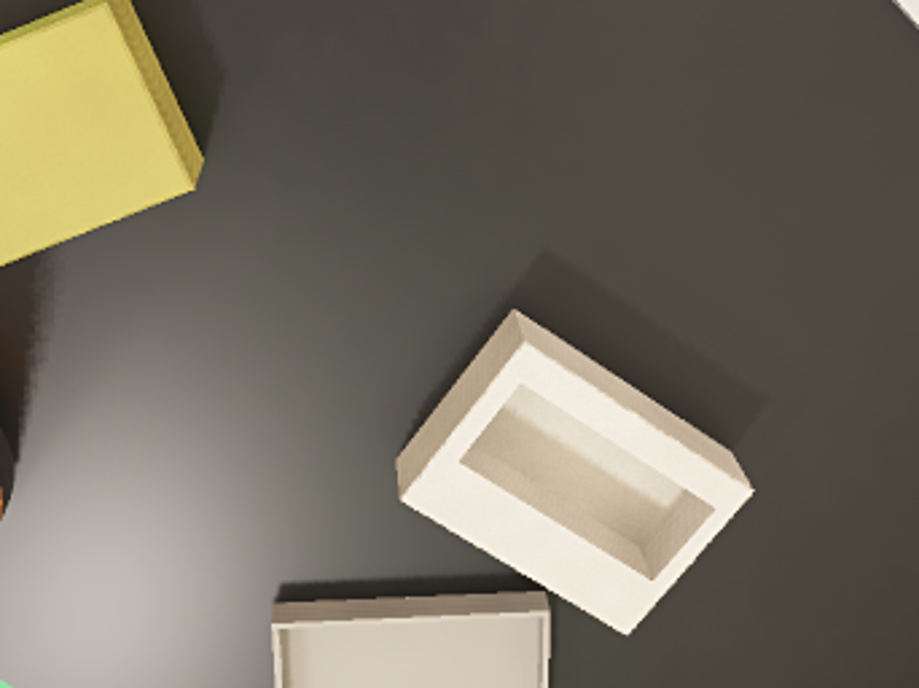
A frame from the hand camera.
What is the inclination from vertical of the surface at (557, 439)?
90°
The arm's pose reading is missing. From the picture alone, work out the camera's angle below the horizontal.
67°
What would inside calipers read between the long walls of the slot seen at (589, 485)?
25mm
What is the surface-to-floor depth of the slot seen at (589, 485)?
17mm
